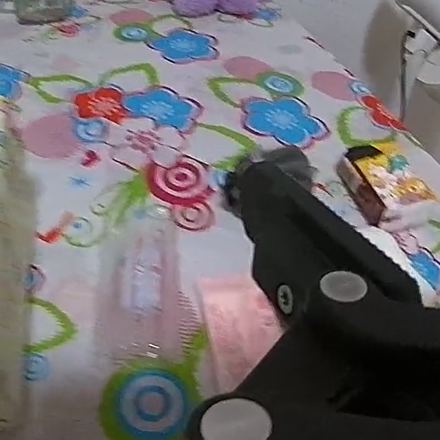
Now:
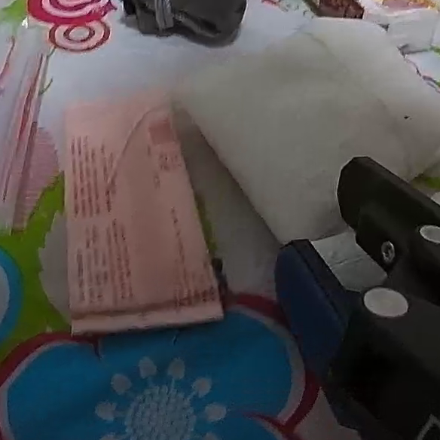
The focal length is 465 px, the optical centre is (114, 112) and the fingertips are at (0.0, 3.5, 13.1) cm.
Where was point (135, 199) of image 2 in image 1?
[253, 344]
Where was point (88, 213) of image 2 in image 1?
[226, 353]
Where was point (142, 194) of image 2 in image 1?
[256, 341]
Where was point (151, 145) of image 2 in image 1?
[257, 309]
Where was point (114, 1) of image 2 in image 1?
[212, 185]
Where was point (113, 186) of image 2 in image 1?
[239, 336]
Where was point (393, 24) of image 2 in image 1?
[404, 213]
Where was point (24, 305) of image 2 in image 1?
[191, 406]
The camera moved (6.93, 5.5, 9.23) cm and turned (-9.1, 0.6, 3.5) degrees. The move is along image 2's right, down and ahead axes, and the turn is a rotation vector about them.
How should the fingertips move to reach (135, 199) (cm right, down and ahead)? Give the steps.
Match in image 1: (253, 344)
Lens distortion: too large to triangulate
Depth ≈ 13.6 cm
Right of the camera = (x - centre x) × depth / focal length = (135 - 114) × 13.6 / 465 = 0.6 cm
Down from the camera = (y - centre y) × depth / focal length = (199 - 112) × 13.6 / 465 = 2.5 cm
From the fingertips = (right, down, depth) - fingertips = (0.6, 2.5, 13.6) - (0.0, 3.5, 13.1) = (0.6, -1.0, 0.5) cm
Would closing now pinch that exact spot? maybe
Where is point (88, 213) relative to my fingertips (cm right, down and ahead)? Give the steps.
Match in image 1: (226, 353)
Lens distortion: too large to triangulate
Depth ≈ 13.4 cm
Right of the camera = (x - centre x) × depth / focal length = (88 - 114) × 13.4 / 465 = -0.7 cm
Down from the camera = (y - centre y) × depth / focal length = (213 - 112) × 13.4 / 465 = 2.9 cm
From the fingertips = (right, down, depth) - fingertips = (-0.7, 2.9, 13.4) - (0.0, 3.5, 13.1) = (-0.7, -0.6, 0.3) cm
Would closing now pinch that exact spot? yes
